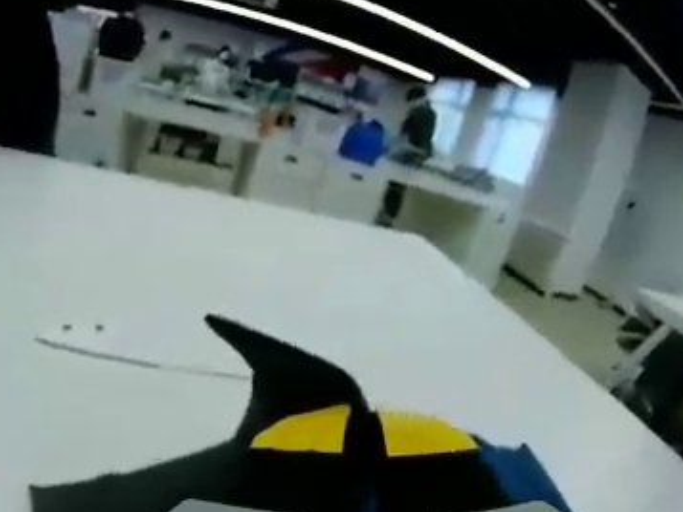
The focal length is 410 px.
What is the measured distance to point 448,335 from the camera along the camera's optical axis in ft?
1.895

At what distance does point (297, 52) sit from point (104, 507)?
588.1cm

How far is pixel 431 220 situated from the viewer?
128.59 inches

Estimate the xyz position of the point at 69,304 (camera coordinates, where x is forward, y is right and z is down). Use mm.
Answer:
(351, -282, 53)

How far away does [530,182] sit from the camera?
160.06 inches

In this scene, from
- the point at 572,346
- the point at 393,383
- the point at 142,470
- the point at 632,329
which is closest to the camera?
the point at 142,470

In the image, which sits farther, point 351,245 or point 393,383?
point 351,245

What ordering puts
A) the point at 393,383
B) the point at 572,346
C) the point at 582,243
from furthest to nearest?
the point at 582,243 → the point at 572,346 → the point at 393,383

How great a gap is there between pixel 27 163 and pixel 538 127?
15.879 ft

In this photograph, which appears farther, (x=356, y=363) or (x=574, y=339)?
(x=574, y=339)

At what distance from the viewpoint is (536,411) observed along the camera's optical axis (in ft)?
1.437

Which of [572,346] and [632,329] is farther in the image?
[572,346]

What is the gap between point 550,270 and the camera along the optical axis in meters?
3.593

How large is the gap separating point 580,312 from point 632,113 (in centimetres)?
216.4

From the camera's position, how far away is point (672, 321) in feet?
4.506

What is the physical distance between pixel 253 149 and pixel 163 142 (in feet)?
7.459

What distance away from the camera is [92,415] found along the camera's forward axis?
248mm

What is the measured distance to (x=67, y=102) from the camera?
172.7 centimetres

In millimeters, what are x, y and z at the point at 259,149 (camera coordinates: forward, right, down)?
(2169, -460, -585)

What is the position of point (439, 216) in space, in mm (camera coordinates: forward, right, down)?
(3178, 780, -312)

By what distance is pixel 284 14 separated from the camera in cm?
481.7

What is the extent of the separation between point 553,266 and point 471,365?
11.753ft

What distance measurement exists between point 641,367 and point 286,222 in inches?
76.62
